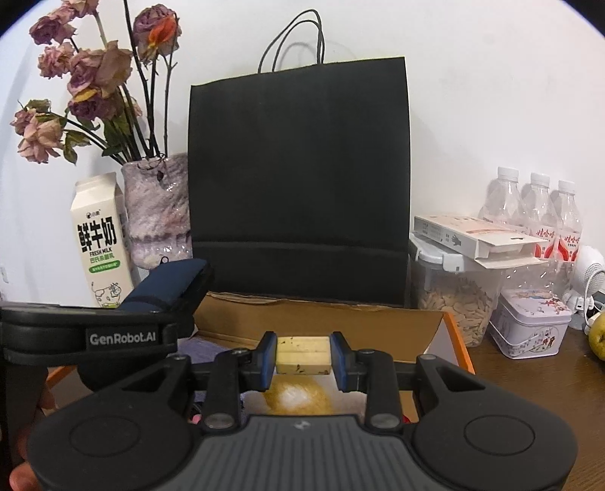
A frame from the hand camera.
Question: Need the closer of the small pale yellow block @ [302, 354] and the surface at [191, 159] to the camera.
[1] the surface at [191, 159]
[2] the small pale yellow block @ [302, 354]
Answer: 2

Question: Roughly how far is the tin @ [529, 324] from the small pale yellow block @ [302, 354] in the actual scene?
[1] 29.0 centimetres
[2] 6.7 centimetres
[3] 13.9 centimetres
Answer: 1

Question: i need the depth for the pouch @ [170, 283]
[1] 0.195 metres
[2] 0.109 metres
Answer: 1

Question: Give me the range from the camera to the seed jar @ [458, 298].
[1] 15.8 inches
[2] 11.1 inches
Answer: 2

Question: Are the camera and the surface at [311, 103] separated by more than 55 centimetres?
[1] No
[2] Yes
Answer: 1

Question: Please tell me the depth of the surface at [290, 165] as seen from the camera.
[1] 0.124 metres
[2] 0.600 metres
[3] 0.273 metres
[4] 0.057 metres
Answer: 3

